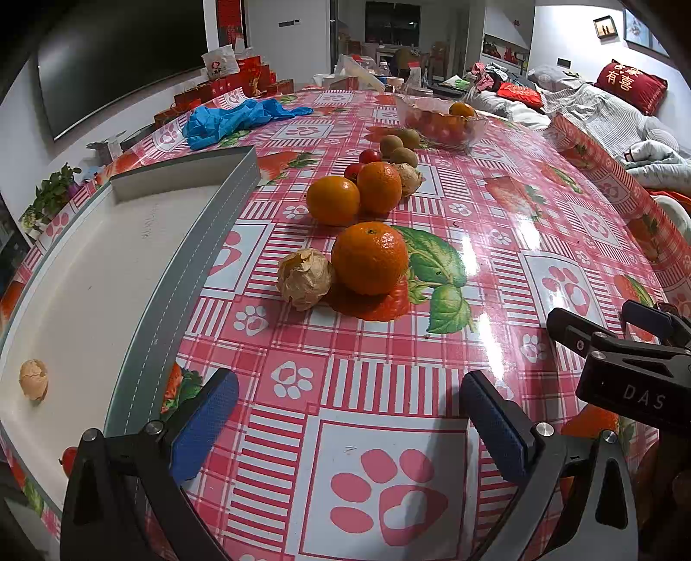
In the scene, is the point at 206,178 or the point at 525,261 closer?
the point at 525,261

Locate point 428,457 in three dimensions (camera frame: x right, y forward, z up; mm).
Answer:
(33, 93, -68)

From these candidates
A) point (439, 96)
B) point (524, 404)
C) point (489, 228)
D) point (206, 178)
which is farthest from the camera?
point (439, 96)

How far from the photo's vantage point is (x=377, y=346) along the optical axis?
12.5 centimetres

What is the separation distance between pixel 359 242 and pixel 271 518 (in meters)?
0.130

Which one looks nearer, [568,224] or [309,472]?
[309,472]

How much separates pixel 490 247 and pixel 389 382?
4.91 inches

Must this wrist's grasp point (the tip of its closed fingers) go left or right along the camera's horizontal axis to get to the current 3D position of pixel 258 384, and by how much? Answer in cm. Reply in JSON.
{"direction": "left", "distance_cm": 4.1}

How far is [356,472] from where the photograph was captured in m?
0.090

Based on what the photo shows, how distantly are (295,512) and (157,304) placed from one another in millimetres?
109

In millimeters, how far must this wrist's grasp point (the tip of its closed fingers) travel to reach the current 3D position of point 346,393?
21

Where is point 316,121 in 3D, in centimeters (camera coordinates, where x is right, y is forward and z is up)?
(-4.8, 34.3, 26.5)

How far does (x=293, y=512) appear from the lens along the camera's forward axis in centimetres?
7.9

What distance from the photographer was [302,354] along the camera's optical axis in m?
0.123

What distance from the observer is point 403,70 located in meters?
3.285

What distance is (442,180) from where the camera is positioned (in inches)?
8.90

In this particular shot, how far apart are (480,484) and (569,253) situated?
0.201m

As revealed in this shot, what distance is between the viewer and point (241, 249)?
16.6 centimetres

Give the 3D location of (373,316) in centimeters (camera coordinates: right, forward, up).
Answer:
(1.3, 13.6, -1.1)

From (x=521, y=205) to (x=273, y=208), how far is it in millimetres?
227

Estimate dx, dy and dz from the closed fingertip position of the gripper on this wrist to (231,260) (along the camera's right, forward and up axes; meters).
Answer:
(-0.075, 0.030, 0.058)

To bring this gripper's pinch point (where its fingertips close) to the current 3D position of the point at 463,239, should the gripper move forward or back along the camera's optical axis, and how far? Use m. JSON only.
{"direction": "forward", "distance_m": 0.043}

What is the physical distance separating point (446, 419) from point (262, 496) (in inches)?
3.38

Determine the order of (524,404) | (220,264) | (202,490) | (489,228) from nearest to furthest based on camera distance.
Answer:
(202,490) → (524,404) → (220,264) → (489,228)

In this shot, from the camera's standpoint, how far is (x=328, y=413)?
10.6 centimetres

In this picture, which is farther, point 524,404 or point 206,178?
point 206,178

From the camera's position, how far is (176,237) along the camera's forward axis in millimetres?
172
